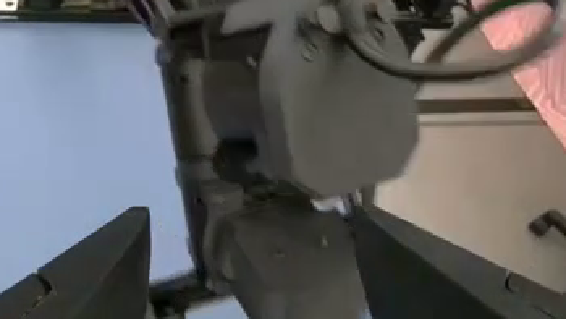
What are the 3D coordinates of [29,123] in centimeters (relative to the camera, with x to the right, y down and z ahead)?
(-30.8, -4.3, 59.9)

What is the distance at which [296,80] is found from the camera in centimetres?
17.7

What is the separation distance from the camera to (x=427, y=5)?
0.804m

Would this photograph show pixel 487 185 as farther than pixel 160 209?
Yes

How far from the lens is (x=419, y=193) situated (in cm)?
178.5

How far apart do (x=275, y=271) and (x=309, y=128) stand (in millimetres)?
67

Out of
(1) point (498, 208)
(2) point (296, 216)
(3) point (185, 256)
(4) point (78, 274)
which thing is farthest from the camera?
(1) point (498, 208)

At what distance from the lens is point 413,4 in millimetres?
827

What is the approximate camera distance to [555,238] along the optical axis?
1805mm

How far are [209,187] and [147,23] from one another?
0.263 feet

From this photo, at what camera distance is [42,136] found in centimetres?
59.4

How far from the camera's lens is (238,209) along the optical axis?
0.239 m

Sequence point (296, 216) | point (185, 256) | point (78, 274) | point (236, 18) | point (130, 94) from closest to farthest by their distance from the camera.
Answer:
1. point (78, 274)
2. point (236, 18)
3. point (296, 216)
4. point (185, 256)
5. point (130, 94)

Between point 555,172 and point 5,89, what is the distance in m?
1.899

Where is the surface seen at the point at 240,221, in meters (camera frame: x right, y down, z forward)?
(-0.020, 0.027, 0.235)

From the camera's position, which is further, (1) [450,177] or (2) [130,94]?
(1) [450,177]

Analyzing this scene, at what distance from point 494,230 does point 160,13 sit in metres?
1.732

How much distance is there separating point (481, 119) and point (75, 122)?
5.772 ft

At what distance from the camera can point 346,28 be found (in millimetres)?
183

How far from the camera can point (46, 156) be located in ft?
1.903

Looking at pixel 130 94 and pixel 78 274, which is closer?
pixel 78 274

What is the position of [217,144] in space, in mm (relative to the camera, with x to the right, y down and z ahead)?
(-30, -7, 233)

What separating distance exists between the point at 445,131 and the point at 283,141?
190.1 cm
